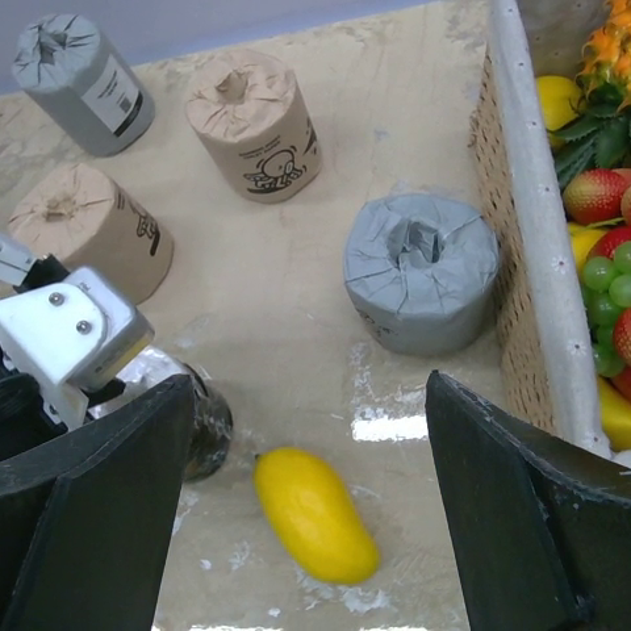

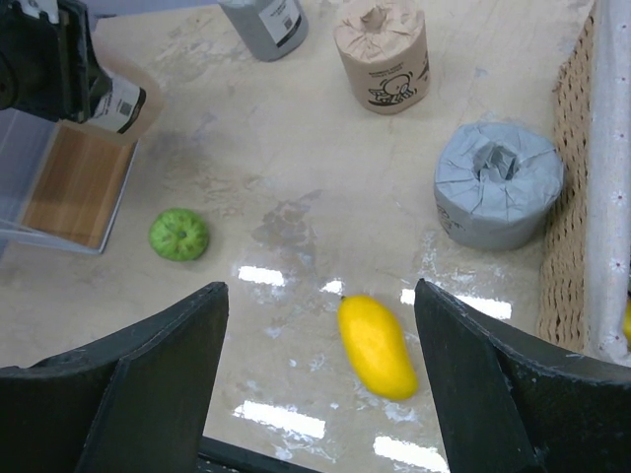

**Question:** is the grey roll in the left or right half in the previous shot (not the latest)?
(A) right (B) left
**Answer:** B

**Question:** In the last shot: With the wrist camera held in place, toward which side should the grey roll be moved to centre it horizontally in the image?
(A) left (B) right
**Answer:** A

